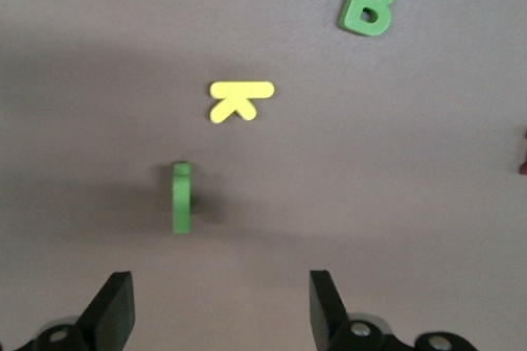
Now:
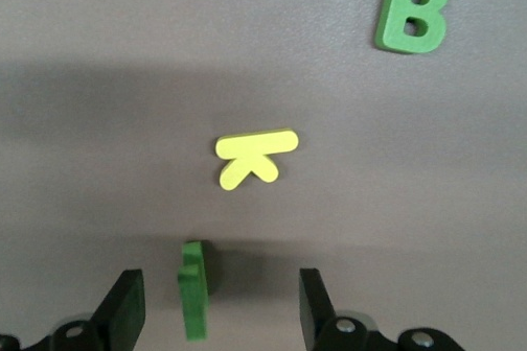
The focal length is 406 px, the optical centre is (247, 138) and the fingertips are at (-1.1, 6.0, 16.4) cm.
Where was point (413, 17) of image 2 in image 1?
[368, 7]
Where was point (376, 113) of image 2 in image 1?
[334, 77]
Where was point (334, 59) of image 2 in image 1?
[307, 32]
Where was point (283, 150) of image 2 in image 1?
[262, 97]
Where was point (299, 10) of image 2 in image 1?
out of view
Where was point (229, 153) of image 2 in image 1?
[220, 94]
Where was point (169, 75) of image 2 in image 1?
[180, 29]
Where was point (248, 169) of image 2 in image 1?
[233, 108]
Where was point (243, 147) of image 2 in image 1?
[231, 91]
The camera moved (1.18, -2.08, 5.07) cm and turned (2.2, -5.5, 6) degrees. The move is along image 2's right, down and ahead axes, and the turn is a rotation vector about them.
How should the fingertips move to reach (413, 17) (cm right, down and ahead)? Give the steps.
Match in image 1: (368, 7)
Lens distortion: small
Without the rotation = (368, 7) rotated by (-2.2, 5.5, -6) degrees = (396, 6)
Parallax in x = 396 - 413 = -17 px
Pixels from centre = 396 - 247 = 149 px
Depth = (focal length * move right - pixels from centre * move ahead) / parallax = (406 * 1.18 - 149 * 5.07) / (-17) = (479.08 - 755.43) / (-17) = -276.35 / (-17) = 16.3 cm
Right of the camera = (x - centre x) * depth / focal length = (413 - 247) * 16.3 / 406 = 6.7 cm
Down from the camera = (y - centre y) * depth / focal length = (17 - 138) * 16.3 / 406 = -4.9 cm
Offset = (right, down, depth) - fingertips = (6.7, -4.9, 16.3) - (-1.1, 6.0, 16.4) = (7.8, -10.9, -0.1) cm
Between the fingers? no
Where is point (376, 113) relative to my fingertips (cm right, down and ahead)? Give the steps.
Match in image 1: (334, 77)
Lens distortion: small
Without the rotation = (334, 77) rotated by (-2.2, 5.5, -6) degrees = (369, 81)
Parallax in y = 81 - 113 = -32 px
Pixels from centre = 81 - 138 = -57 px
Depth = (focal length * move down - pixels from centre * move ahead) / parallax = (406 * (-2.08) - (-57) * 5.07) / (-32) = (-844.48 - (-288.99)) / (-32) = -555.49 / (-32) = 17.4 cm
Right of the camera = (x - centre x) * depth / focal length = (376 - 247) * 17.4 / 406 = 5.5 cm
Down from the camera = (y - centre y) * depth / focal length = (113 - 138) * 17.4 / 406 = -1.1 cm
Offset = (right, down, depth) - fingertips = (5.5, -1.1, 17.4) - (-1.1, 6.0, 16.4) = (6.6, -7.1, 1.0) cm
Between the fingers? no
